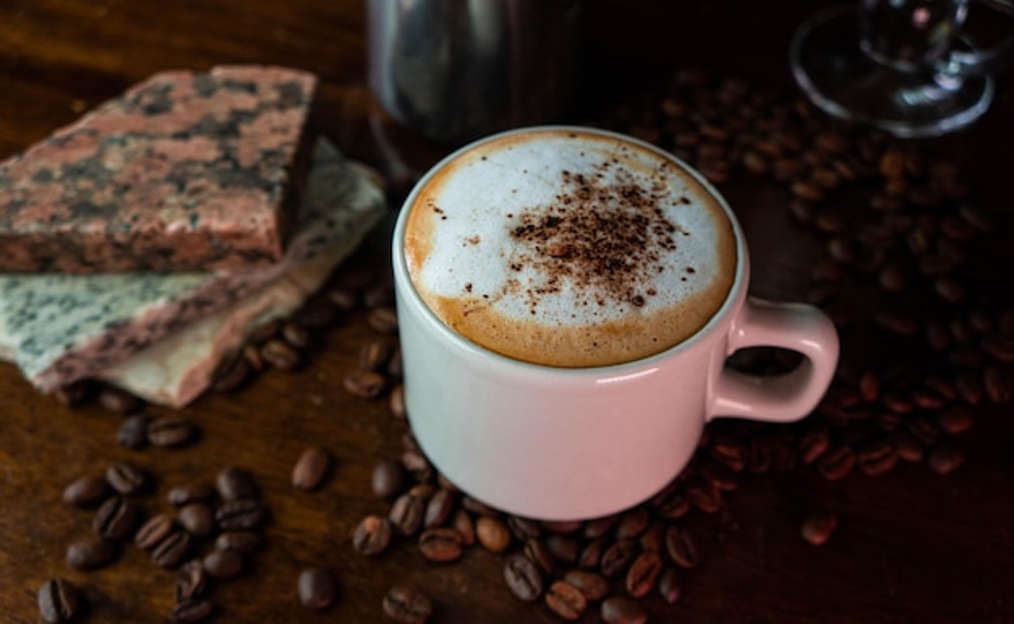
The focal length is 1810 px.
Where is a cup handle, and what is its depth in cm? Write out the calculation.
Location: (781, 386)
Opposite edges: (741, 415), (817, 308)
Span in the image = √((817 - 741)² + (415 - 308)²) = 131 px
Real span ≈ 3.3 cm
Depth = focal length × real span / span in the image = 1810 × 3.3 / 131 = 45.6 cm
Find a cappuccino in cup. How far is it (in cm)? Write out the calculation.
Location: (580, 321)
Opposite edges: (392, 253), (817, 402)
Span in the image = √((817 - 392)² + (402 - 253)²) = 450 px
Real span ≈ 10.8 cm
Depth = focal length × real span / span in the image = 1810 × 10.8 / 450 = 43.4 cm
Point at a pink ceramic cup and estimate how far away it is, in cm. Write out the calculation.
Location: (595, 406)
Opposite edges: (407, 412), (835, 363)
Span in the image = √((835 - 407)² + (412 - 363)²) = 431 px
Real span ≈ 10.4 cm
Depth = focal length × real span / span in the image = 1810 × 10.4 / 431 = 43.7 cm
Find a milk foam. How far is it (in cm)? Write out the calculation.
Location: (570, 247)
Opposite edges: (409, 234), (732, 263)
Span in the image = √((732 - 409)² + (263 - 234)²) = 324 px
Real span ≈ 7.7 cm
Depth = focal length × real span / span in the image = 1810 × 7.7 / 324 = 43.0 cm
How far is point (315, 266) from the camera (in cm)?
52.7
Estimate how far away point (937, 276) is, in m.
0.528
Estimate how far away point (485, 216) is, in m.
0.434
